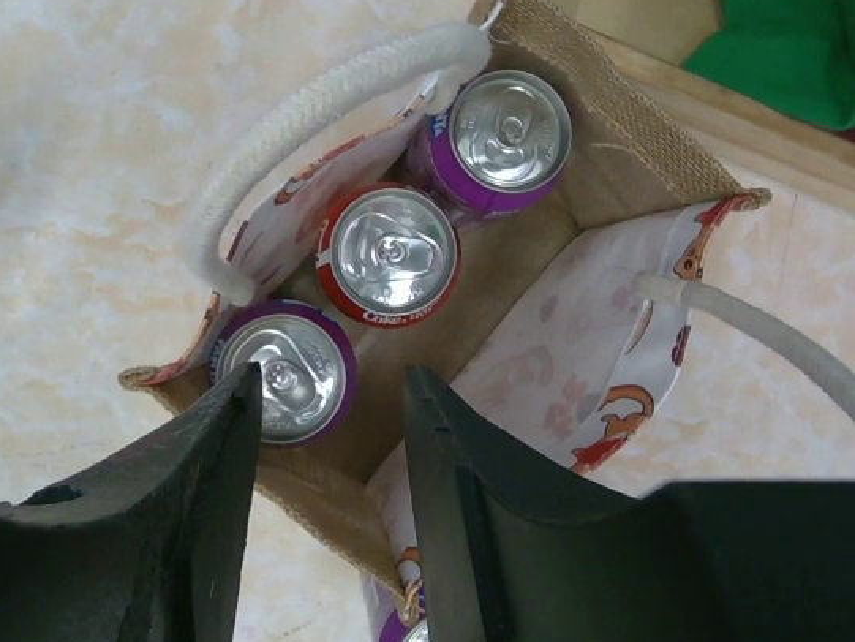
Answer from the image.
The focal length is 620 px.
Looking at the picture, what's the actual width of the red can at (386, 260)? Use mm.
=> 60 mm
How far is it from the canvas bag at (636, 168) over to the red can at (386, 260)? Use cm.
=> 11.2 cm
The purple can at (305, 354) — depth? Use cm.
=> 25.6 cm
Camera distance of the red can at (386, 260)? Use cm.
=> 26.0 cm
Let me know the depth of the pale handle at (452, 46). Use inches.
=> 5.6 in
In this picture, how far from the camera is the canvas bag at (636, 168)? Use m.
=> 0.260 m
